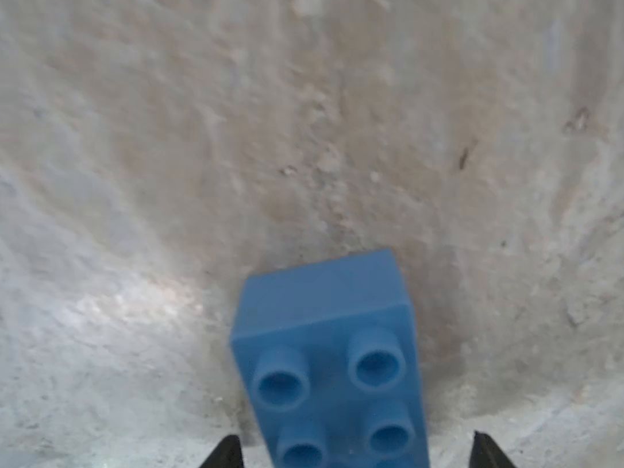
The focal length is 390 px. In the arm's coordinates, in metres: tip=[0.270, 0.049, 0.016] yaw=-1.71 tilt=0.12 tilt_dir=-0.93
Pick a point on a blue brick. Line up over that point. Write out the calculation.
Blue brick: at (323, 306)
Going straight down, the gripper lands at: (353, 451)
Error right in the image ≈ -0.006 m
Error up in the image ≈ 0.045 m
Image right, in the arm's axes = (cos(yaw), sin(yaw)) = (cos(-1.71), sin(-1.71)) = (-0.139, -0.990)
Image up, in the arm's axes = (-sin(yaw), cos(yaw)) = (0.990, -0.139)
Move = error right × image right + error up × image up = -0.006 × (-0.139, -0.990) + 0.045 × (0.990, -0.139) = (0.045, 0.000) m
Target = tip + move = (0.270, 0.049) + (0.045, 0.000) = (0.315, 0.049) m
Length of the move = √(0.045² + 0.000²) = 0.045 m
Already lined up (within 0.02 m)? 0.045 ≥ 0.02, so no
